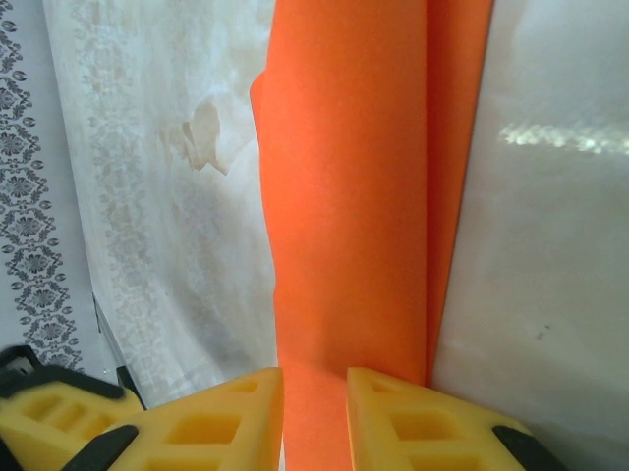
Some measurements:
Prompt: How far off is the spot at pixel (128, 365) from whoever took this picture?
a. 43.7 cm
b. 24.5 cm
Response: a. 43.7 cm

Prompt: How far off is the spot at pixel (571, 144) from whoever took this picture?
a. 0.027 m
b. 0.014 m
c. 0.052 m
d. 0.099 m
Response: c. 0.052 m

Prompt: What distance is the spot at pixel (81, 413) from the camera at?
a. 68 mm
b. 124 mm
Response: b. 124 mm

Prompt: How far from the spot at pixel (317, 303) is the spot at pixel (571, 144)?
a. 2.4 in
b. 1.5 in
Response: a. 2.4 in

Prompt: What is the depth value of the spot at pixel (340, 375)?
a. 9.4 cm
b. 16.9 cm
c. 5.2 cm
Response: a. 9.4 cm

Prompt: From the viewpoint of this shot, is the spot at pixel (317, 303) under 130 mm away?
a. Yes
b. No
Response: a. Yes

